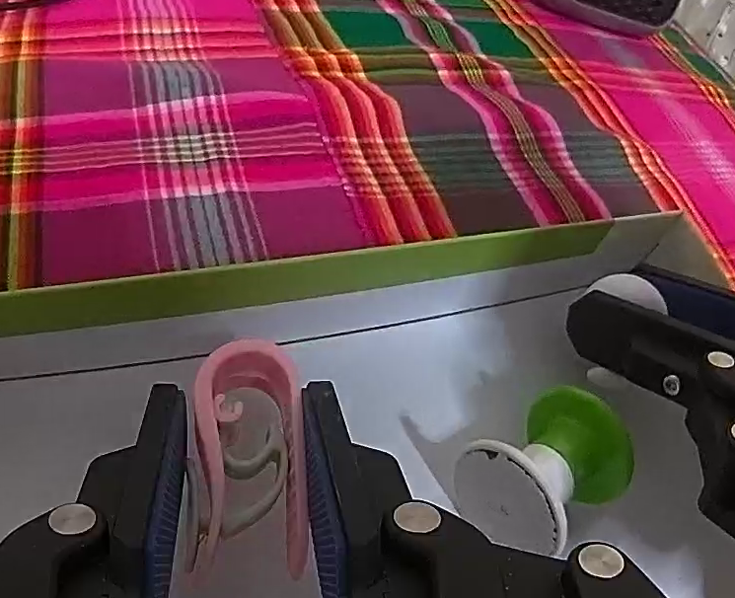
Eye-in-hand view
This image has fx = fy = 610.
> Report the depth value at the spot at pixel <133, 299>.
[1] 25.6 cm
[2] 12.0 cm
[2] 12.0 cm
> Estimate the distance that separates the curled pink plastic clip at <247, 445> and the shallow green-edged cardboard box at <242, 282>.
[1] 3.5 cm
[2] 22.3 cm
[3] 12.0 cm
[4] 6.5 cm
[1] 3.5 cm
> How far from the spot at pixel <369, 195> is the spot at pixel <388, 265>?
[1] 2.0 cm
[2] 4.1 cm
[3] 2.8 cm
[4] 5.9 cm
[4] 5.9 cm
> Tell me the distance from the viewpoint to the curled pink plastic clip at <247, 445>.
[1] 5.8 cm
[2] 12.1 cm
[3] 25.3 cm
[2] 12.1 cm
